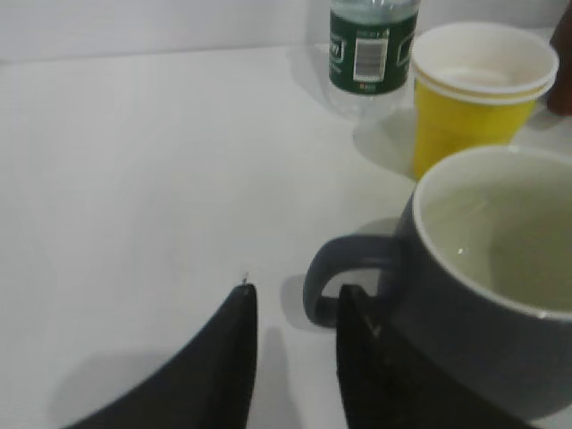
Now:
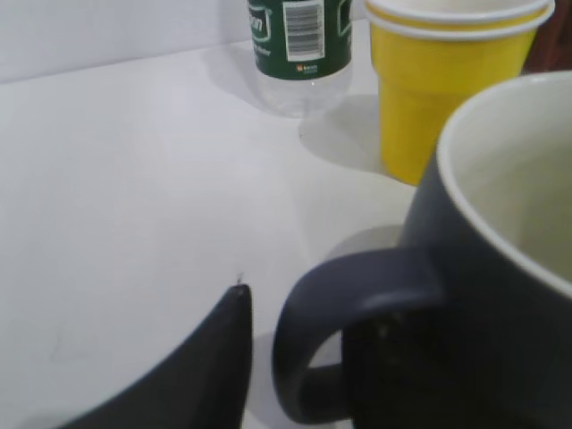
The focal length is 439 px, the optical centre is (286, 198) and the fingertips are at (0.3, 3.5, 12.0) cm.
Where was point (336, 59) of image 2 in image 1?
[392, 83]
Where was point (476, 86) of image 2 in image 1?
[484, 133]
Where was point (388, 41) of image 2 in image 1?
[425, 93]
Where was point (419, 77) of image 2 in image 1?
[443, 120]
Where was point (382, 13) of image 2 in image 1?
[421, 73]
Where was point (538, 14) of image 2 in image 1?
[538, 90]
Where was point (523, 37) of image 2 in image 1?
[524, 105]
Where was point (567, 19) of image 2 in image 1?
out of view
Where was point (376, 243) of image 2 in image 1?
[381, 230]
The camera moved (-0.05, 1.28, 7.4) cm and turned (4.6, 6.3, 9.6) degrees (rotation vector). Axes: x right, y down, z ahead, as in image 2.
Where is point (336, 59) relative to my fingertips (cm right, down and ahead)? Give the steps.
Same point in image 1: (392, 83)
Lens distortion: small
With the camera's turn undone = (392, 83) rotated by (-4.6, -6.3, -9.6) degrees = (324, 110)
Shift in y = 110 - 59 = 51 px
Pixels from centre = 110 - 198 = -88 px
Depth = (focal length × move down - pixels from centre × move ahead) / shift = (439 × 1.28 - (-88) × 7.4) / 51 = (561.92 - (-651.2)) / 51 = 1213.12 / 51 = 23.8 cm
Right of the camera = (x - centre x) × depth / focal length = (336 - 286) × 23.8 / 439 = 2.7 cm
Down from the camera = (y - centre y) × depth / focal length = (59 - 198) × 23.8 / 439 = -7.5 cm
From the fingertips = (right, down, depth) - fingertips = (2.7, -7.5, 23.8) - (0.3, 3.5, 12.0) = (2.4, -11.0, 11.8) cm
Would the fingertips close on that exact spot? no
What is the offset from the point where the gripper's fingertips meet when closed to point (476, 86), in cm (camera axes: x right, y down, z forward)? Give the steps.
Same point in image 1: (484, 133)
Lens distortion: small
With the camera's turn undone = (484, 133) rotated by (-4.6, -6.3, -9.6) degrees = (417, 144)
Shift in x = 417 - 476 = -59 px
Pixels from centre = 417 - 286 = 131 px
Depth = (focal length × move right - pixels from centre × move ahead) / shift = (439 × (-0.05) - 131 × 7.4) / (-59) = (-21.95 - 969.4) / (-59) = -991.35 / (-59) = 16.8 cm
Right of the camera = (x - centre x) × depth / focal length = (476 - 286) × 16.8 / 439 = 7.3 cm
Down from the camera = (y - centre y) × depth / focal length = (86 - 198) × 16.8 / 439 = -4.3 cm
From the fingertips = (right, down, depth) - fingertips = (7.3, -4.3, 16.8) - (0.3, 3.5, 12.0) = (7.0, -7.8, 4.8) cm
Would the fingertips close on that exact spot? no
